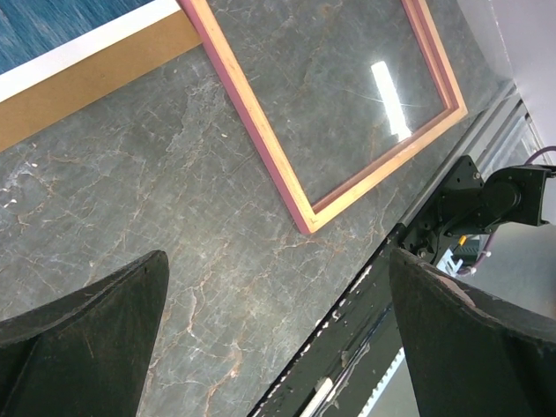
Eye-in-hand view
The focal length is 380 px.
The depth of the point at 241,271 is 383 millimetres.
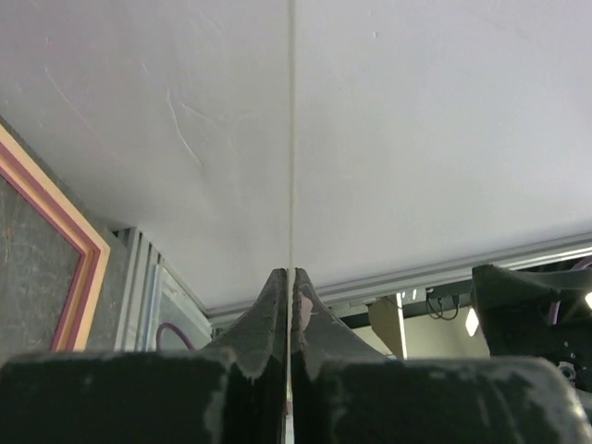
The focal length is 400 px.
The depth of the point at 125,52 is 386 millimetres.
